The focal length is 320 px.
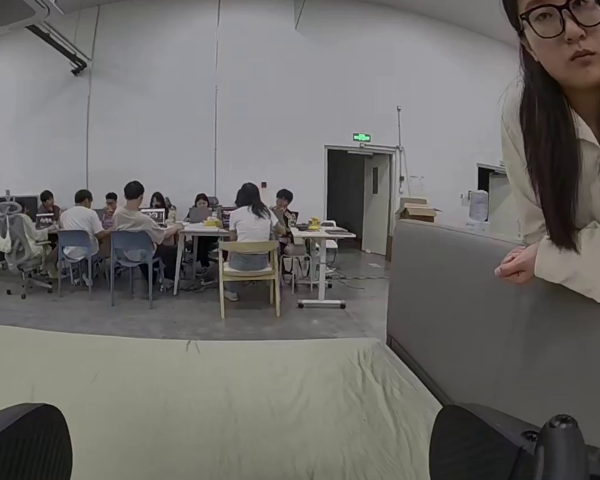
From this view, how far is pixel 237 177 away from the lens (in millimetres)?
5106

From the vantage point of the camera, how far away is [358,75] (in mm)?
5012

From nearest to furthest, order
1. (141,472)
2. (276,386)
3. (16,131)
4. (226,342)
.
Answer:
(141,472) → (276,386) → (226,342) → (16,131)

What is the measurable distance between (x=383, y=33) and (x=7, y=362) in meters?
6.344

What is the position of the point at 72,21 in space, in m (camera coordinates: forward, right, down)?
(3.972, -3.902, -4.122)

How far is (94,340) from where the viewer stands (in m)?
1.101

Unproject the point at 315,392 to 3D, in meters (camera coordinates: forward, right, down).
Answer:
(0.936, 0.061, 0.472)

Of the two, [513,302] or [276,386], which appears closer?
[513,302]

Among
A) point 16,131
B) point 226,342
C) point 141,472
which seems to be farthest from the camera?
point 16,131

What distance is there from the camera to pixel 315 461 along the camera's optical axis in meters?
0.638

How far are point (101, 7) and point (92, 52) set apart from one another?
0.950m

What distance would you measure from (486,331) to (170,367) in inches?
38.41

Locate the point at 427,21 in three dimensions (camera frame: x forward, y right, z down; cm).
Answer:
(491.0, 250.9, -402.2)

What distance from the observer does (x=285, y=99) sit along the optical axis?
4.958 meters

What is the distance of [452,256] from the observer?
0.787 m

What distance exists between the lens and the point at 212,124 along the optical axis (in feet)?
15.989

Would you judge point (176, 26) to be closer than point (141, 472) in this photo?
No

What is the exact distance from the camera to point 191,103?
15.551 feet

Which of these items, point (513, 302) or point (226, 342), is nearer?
point (513, 302)

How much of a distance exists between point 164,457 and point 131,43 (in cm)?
592.3

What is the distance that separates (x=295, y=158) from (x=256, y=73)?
154.7 cm

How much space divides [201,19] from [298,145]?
9.015ft

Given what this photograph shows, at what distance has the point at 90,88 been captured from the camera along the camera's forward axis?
4329 millimetres
